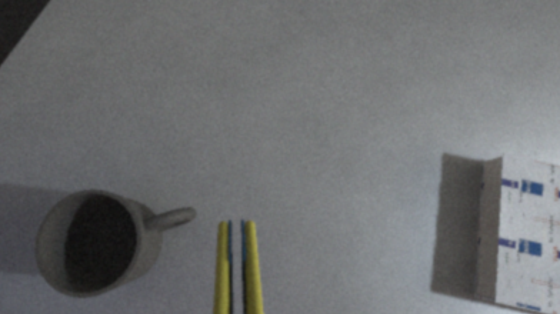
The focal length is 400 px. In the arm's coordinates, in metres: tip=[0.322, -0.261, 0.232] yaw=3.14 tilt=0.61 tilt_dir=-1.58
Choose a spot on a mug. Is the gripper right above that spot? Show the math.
Mug: pixel (100, 241)
Going straight down, the gripper lands at: (236, 240)
Error right in the picture ≈ -0.118 m
Error up in the picture ≈ 0.003 m
Picture right, in the arm's axes = (cos(yaw), sin(yaw)) = (cos(3.14), sin(3.14)) = (-1.000, 0.002)
Picture up, in the arm's axes = (-sin(yaw), cos(yaw)) = (-0.002, -1.000)
Move = error right · picture right + error up · picture up = -0.118 · (-1.000, 0.002) + 0.003 · (-0.002, -1.000) = (0.118, -0.003) m
Target = tip + move = (0.322, -0.261) + (0.118, -0.003) = (0.440, -0.264) m
Length of the move = √(0.118² + (-0.003)²) = 0.118 m
Lined up (within 0.02 m)? 0.118 ≥ 0.02, so no
